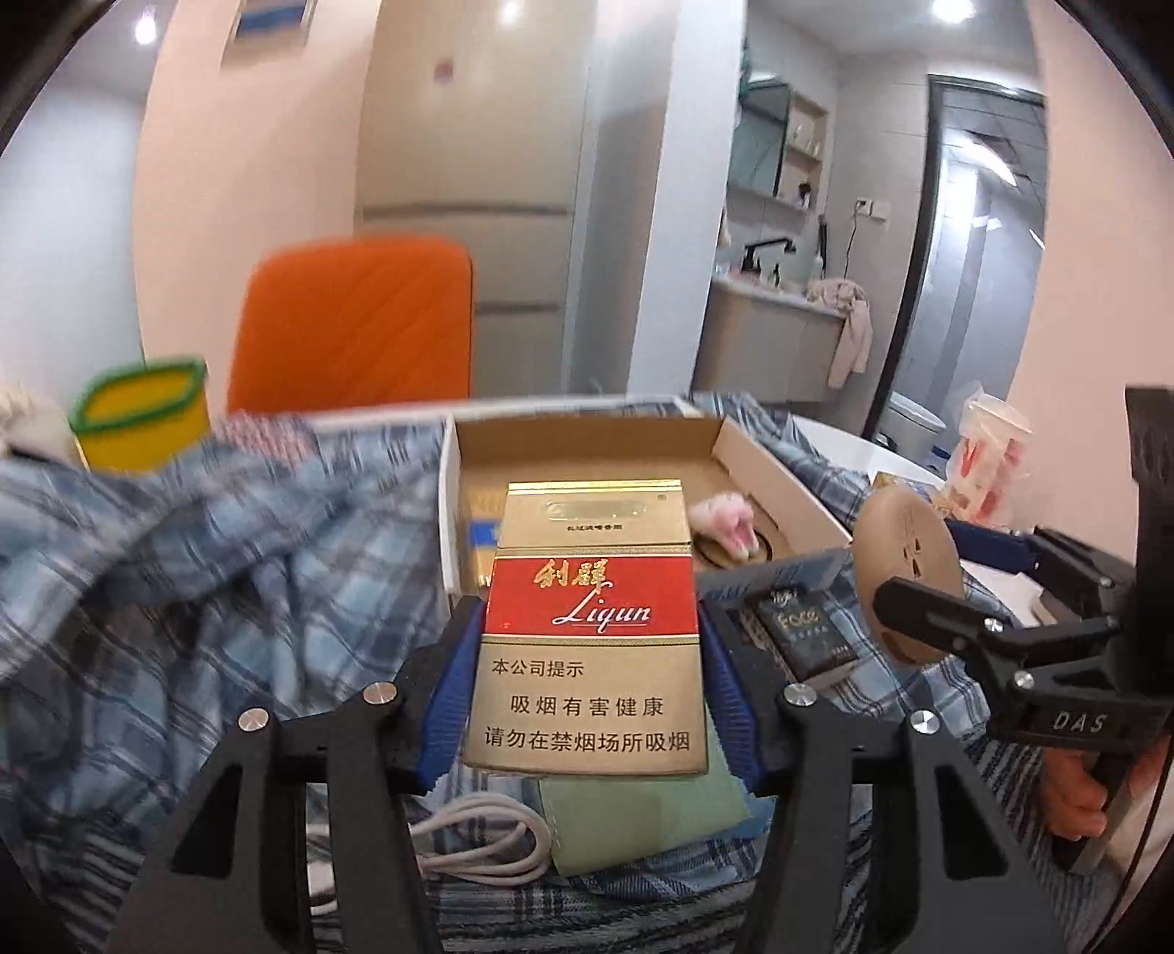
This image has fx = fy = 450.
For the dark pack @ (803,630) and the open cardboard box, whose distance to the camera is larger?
the open cardboard box
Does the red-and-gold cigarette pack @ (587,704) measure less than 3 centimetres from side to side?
no
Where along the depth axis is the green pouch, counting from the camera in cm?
12.5 centimetres
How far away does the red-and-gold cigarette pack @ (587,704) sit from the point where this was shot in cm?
9.4 centimetres
